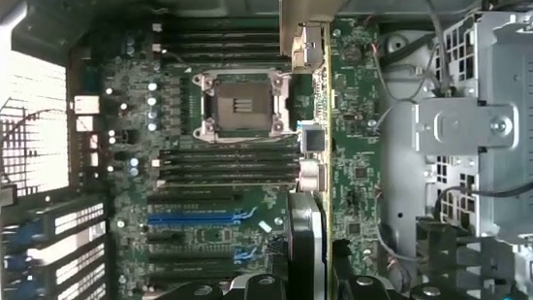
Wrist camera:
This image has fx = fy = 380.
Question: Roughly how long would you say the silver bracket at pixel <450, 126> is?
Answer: Around 8.9 cm

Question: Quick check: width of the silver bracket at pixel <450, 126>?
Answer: Around 4.8 cm

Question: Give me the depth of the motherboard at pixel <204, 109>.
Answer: Around 39.4 cm

